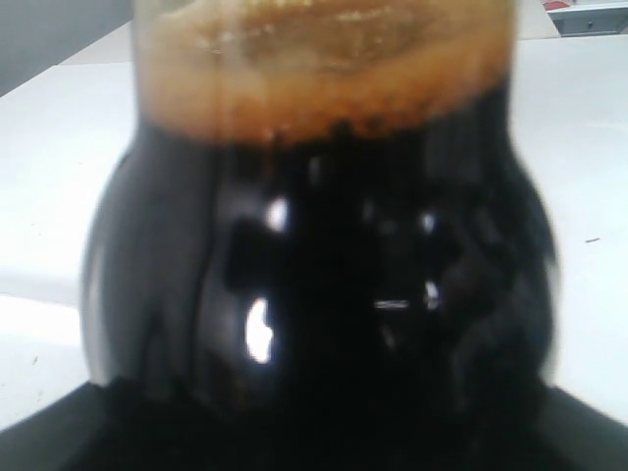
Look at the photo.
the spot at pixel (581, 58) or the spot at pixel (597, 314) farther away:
The spot at pixel (581, 58).
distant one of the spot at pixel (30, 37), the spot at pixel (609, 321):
The spot at pixel (30, 37).
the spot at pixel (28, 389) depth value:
25.8cm.
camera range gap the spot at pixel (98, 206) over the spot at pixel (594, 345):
16.3cm.
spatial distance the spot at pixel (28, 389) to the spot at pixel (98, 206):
15.8cm.
